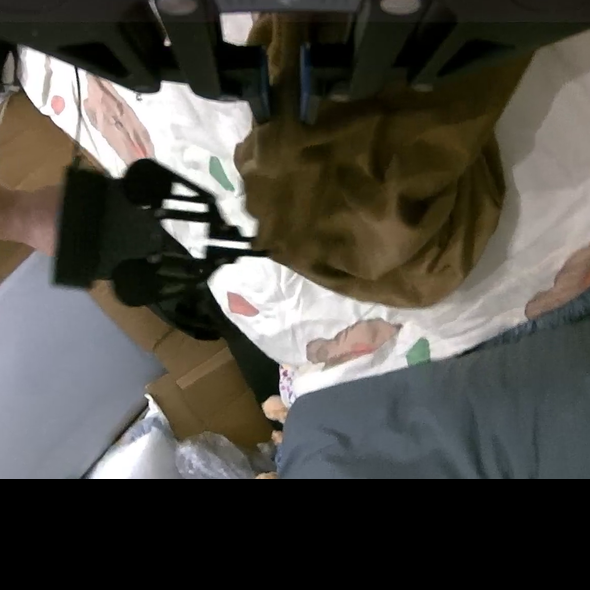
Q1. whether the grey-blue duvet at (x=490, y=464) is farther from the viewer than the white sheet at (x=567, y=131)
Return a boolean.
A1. true

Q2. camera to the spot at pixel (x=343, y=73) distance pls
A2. ~0.092 metres

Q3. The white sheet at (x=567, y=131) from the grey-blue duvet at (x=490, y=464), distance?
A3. ~0.293 metres

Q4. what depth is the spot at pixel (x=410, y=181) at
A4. ~0.246 metres

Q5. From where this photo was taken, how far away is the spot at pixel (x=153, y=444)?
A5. ~0.694 metres

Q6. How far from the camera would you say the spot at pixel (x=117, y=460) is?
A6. ~0.676 metres

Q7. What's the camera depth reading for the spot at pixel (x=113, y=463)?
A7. ~0.672 metres

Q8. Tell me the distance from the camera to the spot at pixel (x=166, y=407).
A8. ~0.764 metres

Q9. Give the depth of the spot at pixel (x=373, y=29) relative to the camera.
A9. ~0.065 metres

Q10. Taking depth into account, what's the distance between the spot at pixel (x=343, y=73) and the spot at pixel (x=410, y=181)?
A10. ~0.167 metres

